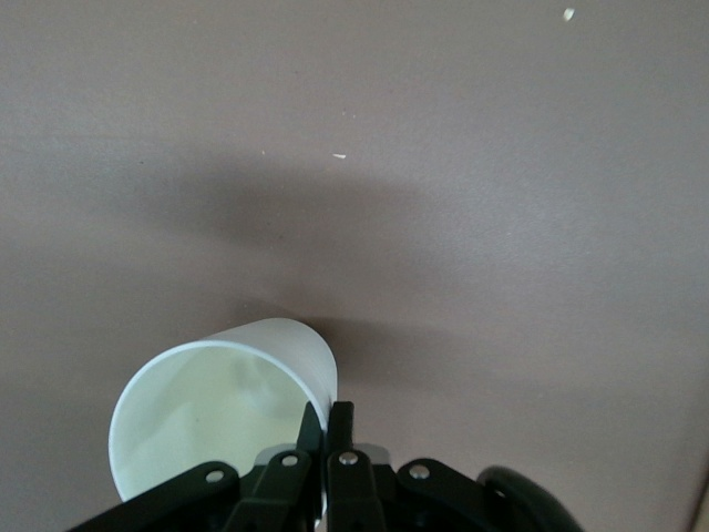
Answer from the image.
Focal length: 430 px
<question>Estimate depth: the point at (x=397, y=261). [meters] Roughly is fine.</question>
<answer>About 0.22m.</answer>
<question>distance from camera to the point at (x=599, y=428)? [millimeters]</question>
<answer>Around 225mm.</answer>
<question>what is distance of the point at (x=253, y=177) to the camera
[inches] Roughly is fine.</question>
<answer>It's about 9in away.</answer>
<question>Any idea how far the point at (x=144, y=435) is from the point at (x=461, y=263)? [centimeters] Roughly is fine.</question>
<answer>Roughly 16cm in a straight line.</answer>
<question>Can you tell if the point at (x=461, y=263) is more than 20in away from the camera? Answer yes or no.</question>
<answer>No.</answer>
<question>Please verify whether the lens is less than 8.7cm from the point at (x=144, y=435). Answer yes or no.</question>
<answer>No.</answer>
